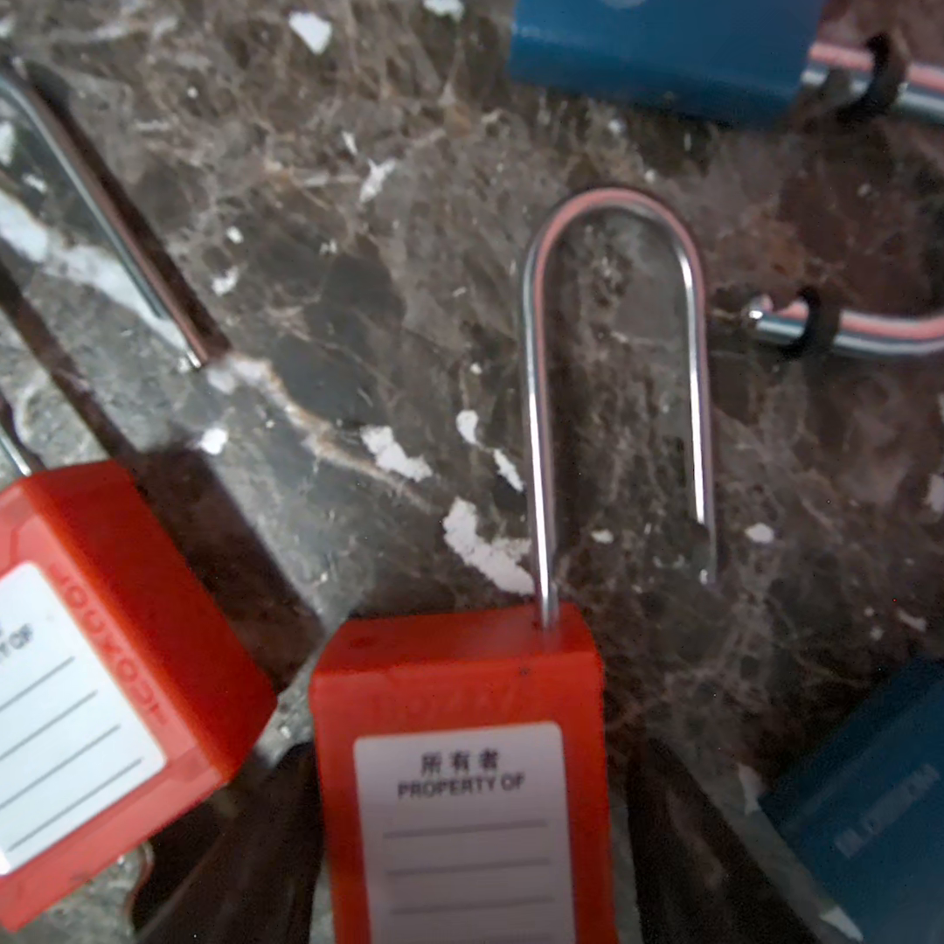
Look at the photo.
For a straight-on approach to the red plastic long-shackle padlock @ (459, 675), shift the end effector 1 mm left and 27 mm up.
